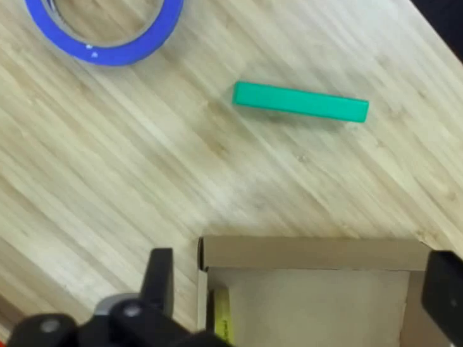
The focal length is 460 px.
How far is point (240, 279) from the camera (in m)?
0.371
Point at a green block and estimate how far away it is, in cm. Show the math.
Location: (253, 95)
Opposite edges: (233, 92), (367, 112)
Span in the image = sqrt((367 - 233)^2 + (112 - 92)^2) = 135 px
Actual span: about 9.2 cm
Distance from the camera = focal length * actual span / span in the image = 460 * 9.2 / 135 = 31.3 cm
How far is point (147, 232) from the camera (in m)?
0.360
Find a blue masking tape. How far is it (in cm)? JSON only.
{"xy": [116, 55], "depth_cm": 30.1}
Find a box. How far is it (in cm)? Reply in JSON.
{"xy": [324, 292], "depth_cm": 37.7}
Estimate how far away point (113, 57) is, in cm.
30.3
